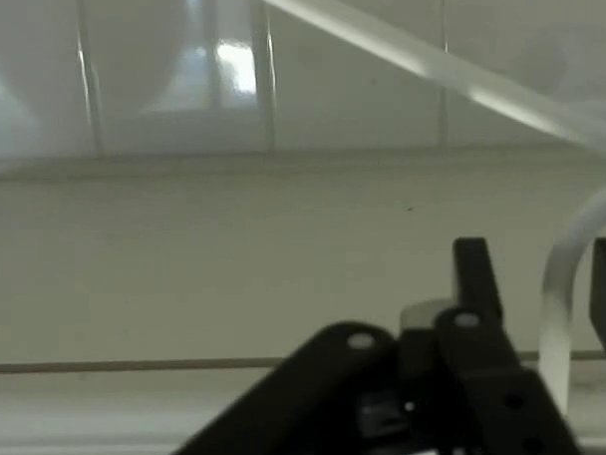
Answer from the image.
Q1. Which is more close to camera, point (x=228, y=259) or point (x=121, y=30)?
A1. point (x=228, y=259)

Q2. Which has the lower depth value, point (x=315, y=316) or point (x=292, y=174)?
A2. point (x=315, y=316)

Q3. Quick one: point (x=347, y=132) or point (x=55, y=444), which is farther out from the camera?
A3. point (x=347, y=132)

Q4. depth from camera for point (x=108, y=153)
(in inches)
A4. 19.4 inches

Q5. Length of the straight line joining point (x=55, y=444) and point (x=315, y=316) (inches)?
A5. 3.0 inches

